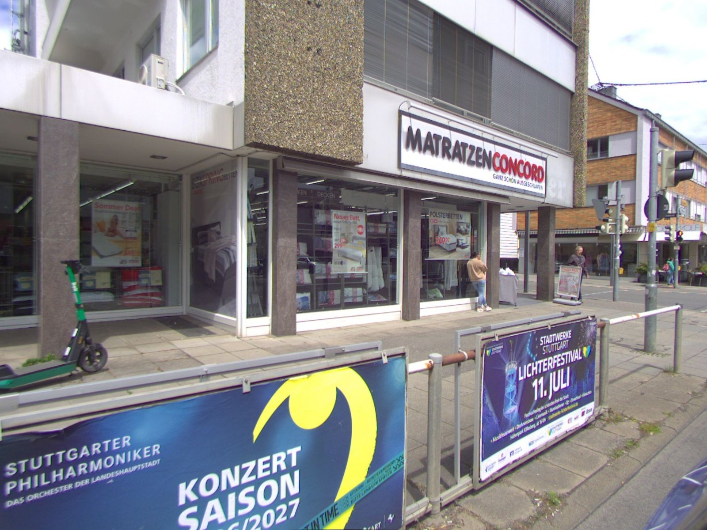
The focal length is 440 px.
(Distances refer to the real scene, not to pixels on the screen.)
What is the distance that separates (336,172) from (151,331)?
4.02 metres

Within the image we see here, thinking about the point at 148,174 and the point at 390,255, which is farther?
the point at 390,255

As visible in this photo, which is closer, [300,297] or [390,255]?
[300,297]

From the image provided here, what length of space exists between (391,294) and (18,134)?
7.85 meters

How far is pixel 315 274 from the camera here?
8.91 meters

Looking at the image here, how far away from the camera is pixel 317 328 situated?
7.90 metres

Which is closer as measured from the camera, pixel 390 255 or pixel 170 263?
pixel 170 263

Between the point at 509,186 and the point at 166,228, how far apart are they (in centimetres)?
824

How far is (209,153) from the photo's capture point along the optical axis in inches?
284

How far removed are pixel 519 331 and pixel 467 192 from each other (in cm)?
341

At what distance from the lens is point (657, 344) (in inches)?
279

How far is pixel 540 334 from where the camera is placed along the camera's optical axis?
8.14 meters

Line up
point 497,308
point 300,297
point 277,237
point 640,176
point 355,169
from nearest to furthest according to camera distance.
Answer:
point 277,237
point 355,169
point 300,297
point 497,308
point 640,176

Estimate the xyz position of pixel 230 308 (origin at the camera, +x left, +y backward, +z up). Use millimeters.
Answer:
(2108, -7463, -727)

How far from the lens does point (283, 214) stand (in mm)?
7281

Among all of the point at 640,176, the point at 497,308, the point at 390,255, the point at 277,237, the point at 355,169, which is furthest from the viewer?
the point at 640,176

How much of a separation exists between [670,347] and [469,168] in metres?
5.06

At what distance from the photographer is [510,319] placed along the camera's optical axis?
9.63m

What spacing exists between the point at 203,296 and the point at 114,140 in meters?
3.13

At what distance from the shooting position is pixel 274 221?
7.34m

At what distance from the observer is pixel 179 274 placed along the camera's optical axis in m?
8.89

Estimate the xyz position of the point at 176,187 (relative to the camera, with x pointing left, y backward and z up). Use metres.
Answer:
(3.65, -8.92, 1.53)

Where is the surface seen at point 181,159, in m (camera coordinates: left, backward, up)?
(3.04, -7.67, 1.79)
